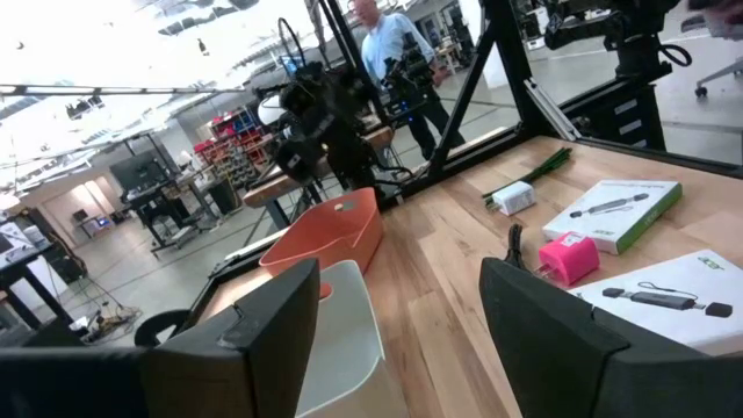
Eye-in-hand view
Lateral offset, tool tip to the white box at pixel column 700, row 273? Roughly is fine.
24 centimeters right, roughly.
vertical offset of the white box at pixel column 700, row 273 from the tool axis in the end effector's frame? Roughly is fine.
It's 8 centimeters down in the gripper's frame.
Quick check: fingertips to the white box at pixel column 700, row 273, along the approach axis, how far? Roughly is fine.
The white box at pixel column 700, row 273: 15 centimeters.
